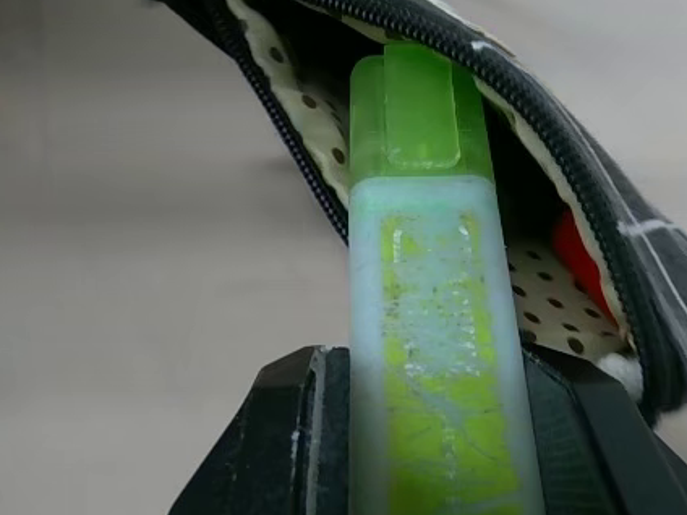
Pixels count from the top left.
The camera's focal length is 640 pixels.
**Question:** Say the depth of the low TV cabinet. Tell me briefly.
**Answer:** I don't see any low TV cabinet in this image.

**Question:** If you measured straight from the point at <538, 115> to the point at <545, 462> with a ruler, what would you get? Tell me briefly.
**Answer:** distance from the point at <538, 115> to the point at <545, 462> is roughly 0.057 m

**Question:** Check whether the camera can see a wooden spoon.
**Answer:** no

